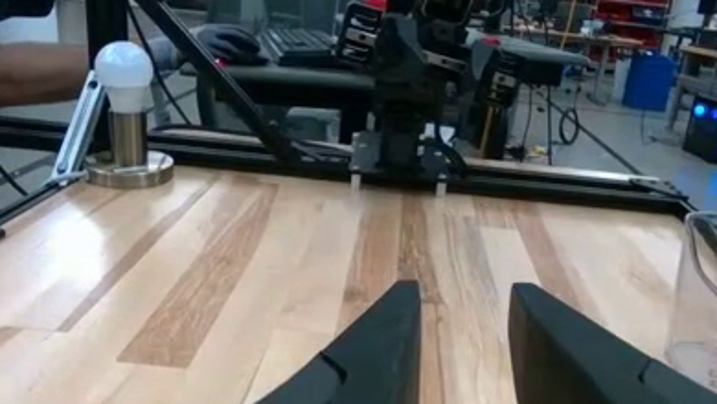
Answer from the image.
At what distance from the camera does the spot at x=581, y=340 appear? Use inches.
3.1 in

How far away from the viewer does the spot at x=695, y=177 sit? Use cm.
392.6 cm

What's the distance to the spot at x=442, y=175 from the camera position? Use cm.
75.1 cm

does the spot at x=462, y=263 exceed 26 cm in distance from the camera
yes

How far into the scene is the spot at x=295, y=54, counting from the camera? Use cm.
120.1 cm

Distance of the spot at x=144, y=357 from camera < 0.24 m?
no

